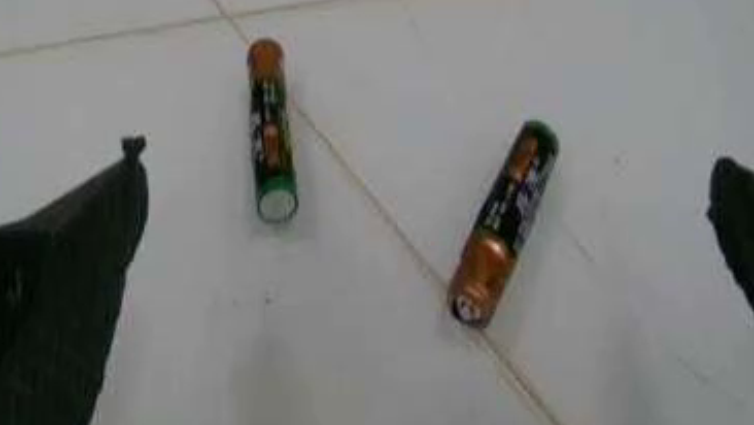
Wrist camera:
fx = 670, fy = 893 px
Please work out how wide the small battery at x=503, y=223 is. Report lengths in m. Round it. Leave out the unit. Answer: 0.01
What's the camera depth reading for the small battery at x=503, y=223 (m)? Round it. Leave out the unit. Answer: 0.14
